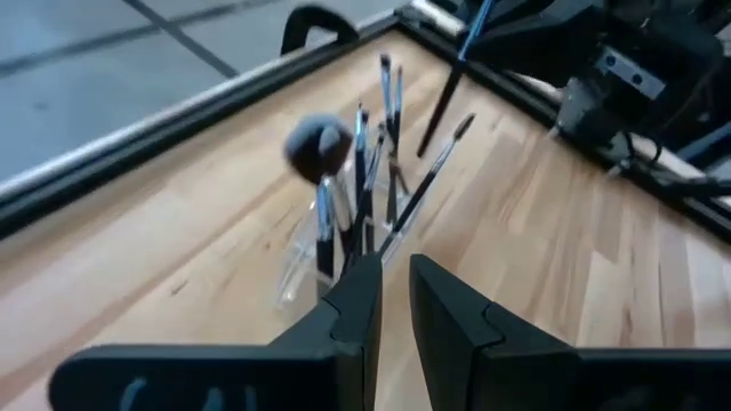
How much farther into the scene does point (x=306, y=74) lie than point (x=689, y=45)? Tell me briefly.
About 25.4 centimetres.
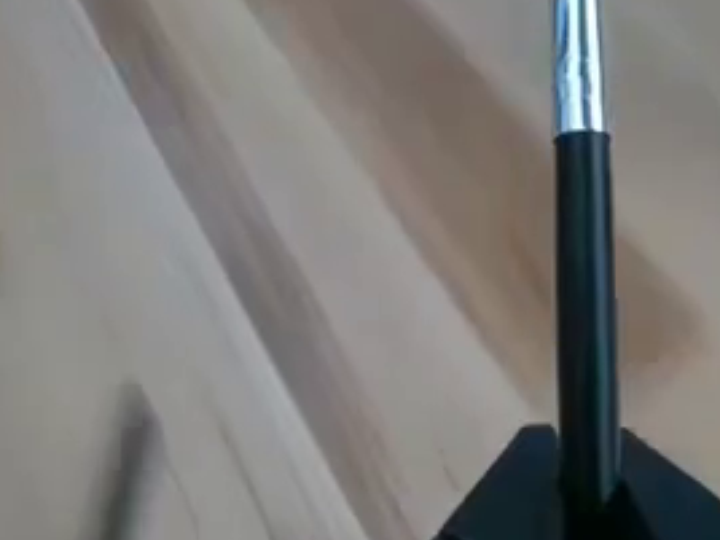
How much farther into the scene does point (x=654, y=200) lie than the brush near (x=573, y=149)? Tell me briefly.
About 11.5 centimetres.
